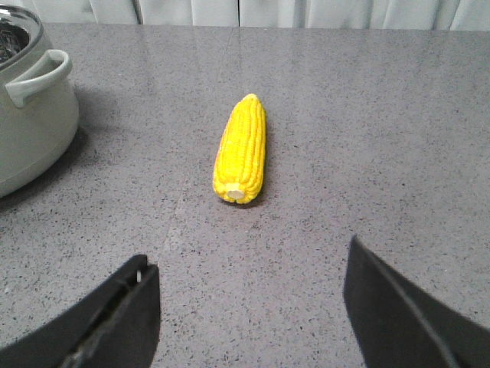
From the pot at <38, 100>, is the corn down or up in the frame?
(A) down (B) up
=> (A) down
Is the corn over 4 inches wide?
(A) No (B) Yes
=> (A) No
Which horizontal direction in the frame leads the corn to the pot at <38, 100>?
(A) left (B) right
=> (A) left
